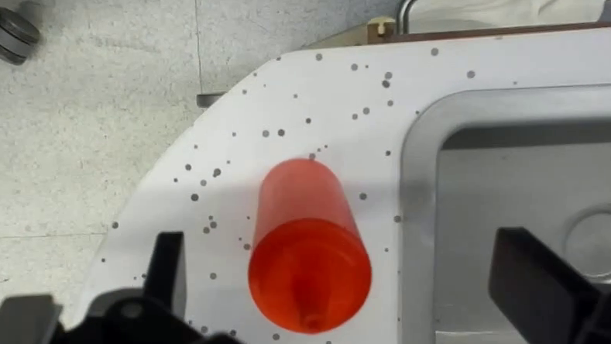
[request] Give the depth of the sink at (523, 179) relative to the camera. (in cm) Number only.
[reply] 31.5
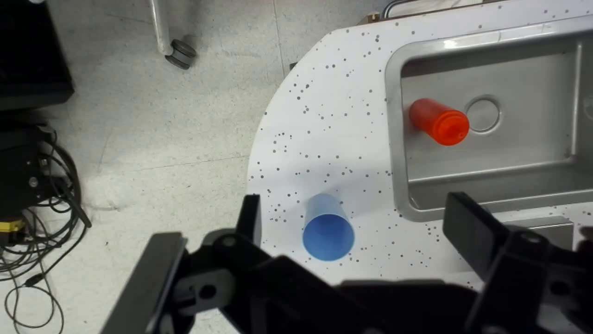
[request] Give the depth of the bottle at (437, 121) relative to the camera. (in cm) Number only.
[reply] 33.3
